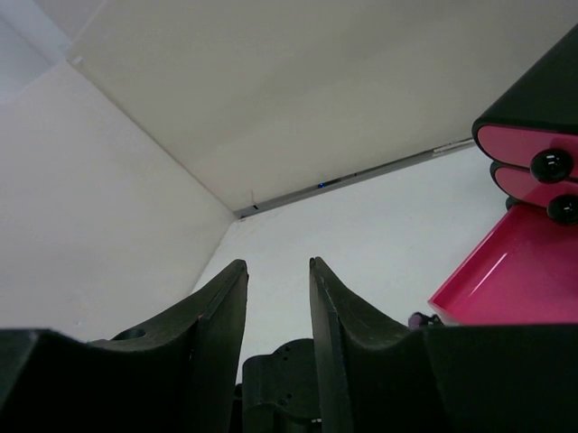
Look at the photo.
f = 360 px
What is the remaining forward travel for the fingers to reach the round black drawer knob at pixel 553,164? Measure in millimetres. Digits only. 140
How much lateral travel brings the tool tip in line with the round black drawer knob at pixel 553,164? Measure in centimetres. 22.3 right
